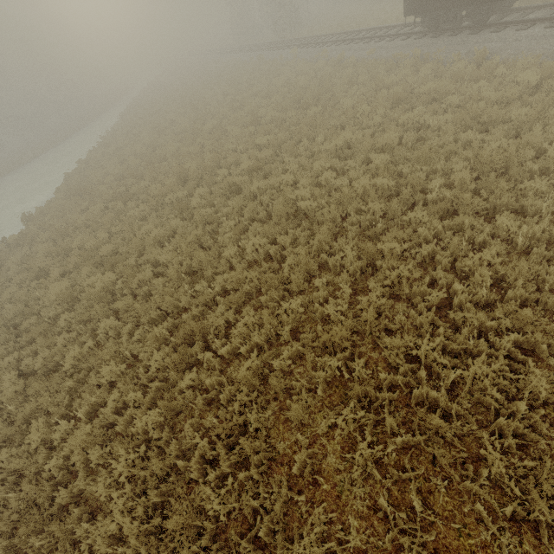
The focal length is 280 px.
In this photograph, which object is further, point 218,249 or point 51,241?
point 51,241

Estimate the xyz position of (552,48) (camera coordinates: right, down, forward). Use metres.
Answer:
(9.39, -7.77, 9.44)

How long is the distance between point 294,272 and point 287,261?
1.14 ft

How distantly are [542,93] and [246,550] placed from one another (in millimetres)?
13290

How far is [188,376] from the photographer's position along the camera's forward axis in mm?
5566

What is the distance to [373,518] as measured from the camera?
3.68 metres

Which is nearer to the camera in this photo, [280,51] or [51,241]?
[51,241]

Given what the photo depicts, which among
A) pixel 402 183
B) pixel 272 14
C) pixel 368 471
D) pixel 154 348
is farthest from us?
pixel 272 14

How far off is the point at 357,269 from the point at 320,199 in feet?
9.41

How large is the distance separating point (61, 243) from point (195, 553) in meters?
12.5

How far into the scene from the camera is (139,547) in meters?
4.20

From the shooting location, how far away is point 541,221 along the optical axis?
5.62 meters

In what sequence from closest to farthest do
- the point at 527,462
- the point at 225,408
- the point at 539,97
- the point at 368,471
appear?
the point at 527,462 → the point at 368,471 → the point at 225,408 → the point at 539,97

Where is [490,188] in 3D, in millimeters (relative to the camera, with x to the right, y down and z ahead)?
(4986, -2073, 6473)

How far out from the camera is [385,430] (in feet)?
14.0

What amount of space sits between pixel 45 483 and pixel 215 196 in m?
9.16

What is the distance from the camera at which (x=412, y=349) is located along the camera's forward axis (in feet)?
15.7

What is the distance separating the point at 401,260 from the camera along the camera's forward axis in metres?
5.75

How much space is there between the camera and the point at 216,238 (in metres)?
9.24

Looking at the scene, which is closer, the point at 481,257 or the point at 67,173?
the point at 481,257

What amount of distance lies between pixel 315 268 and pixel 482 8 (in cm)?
1411

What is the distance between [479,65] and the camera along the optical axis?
11.0 metres
